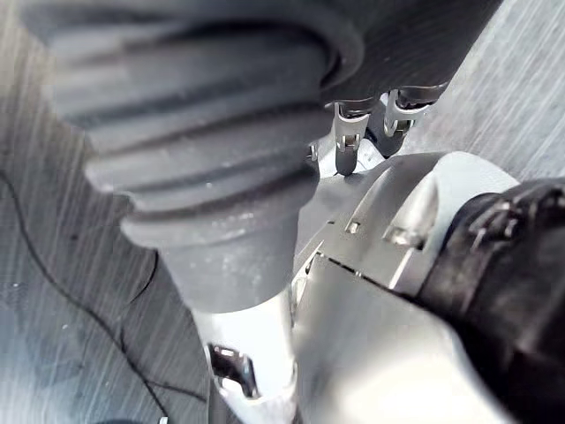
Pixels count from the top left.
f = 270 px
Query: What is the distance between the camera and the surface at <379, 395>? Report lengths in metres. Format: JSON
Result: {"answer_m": 0.072}
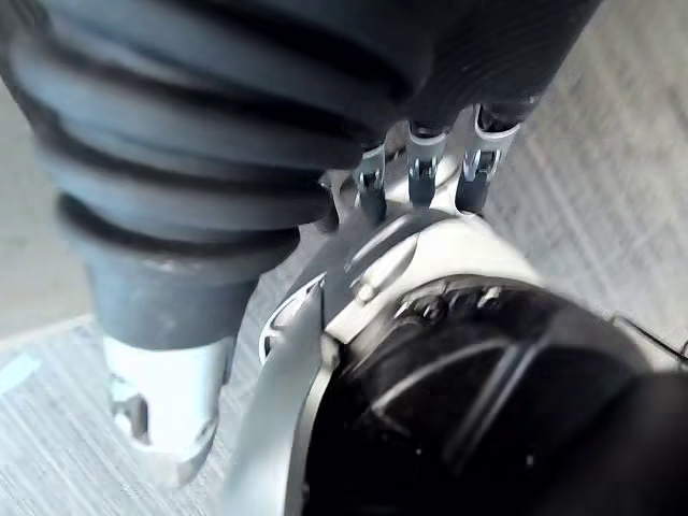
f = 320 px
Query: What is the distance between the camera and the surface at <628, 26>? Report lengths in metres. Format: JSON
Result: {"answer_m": 0.521}
